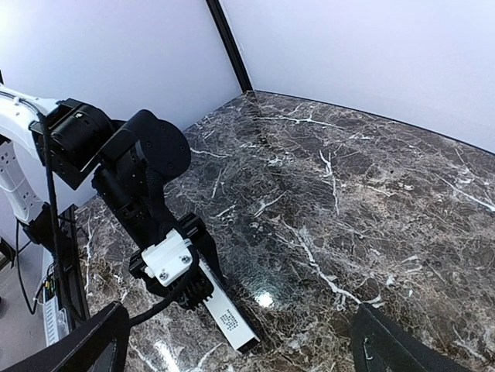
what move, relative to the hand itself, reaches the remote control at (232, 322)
Left by 1.0 centimetres / down by 17.7 centimetres / forward by 12.5 centimetres.
